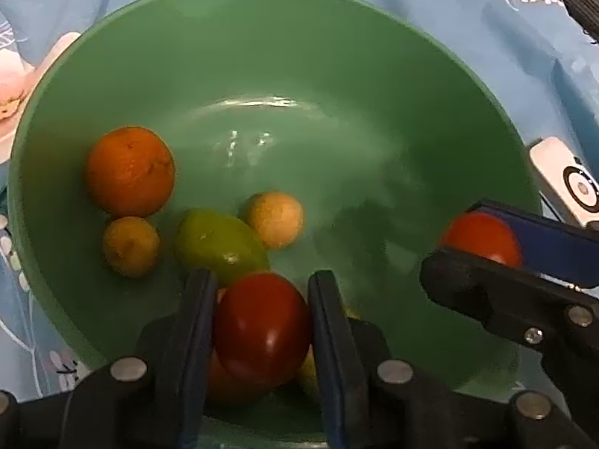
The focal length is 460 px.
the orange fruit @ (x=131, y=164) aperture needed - 1.6 inches
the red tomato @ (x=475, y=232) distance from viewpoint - 5.0 inches
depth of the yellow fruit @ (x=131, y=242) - 7.4 inches
